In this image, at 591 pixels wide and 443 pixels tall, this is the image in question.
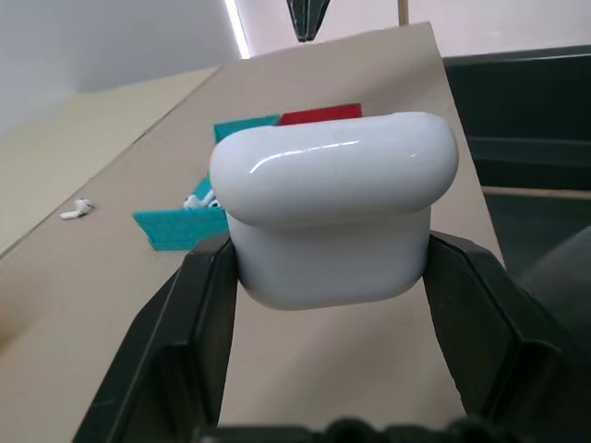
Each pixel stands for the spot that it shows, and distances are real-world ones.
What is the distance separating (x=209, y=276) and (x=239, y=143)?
0.028m

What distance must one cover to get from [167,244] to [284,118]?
157 millimetres

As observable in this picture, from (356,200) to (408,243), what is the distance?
0.022m

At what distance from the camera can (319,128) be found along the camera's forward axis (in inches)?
2.85

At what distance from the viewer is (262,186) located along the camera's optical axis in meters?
0.070

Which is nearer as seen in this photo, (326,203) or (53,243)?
(326,203)

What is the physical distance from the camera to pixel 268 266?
0.088m

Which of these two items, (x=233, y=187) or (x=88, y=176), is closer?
(x=233, y=187)

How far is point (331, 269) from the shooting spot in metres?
0.089

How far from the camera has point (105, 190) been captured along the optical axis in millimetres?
362

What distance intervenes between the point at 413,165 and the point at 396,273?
0.031m

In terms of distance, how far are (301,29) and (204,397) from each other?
0.573 feet

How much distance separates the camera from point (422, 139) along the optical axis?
7.0cm

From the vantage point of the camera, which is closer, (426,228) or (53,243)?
(426,228)

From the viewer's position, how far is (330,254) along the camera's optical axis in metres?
0.087

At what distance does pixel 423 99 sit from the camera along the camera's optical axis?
0.355 m

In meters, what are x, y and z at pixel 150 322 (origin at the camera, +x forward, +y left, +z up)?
(0.064, 0.026, -0.017)

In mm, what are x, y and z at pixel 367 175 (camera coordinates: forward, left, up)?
(71, -14, 9)

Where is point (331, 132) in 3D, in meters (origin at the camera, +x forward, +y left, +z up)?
(0.070, -0.007, 0.018)

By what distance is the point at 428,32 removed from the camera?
542mm
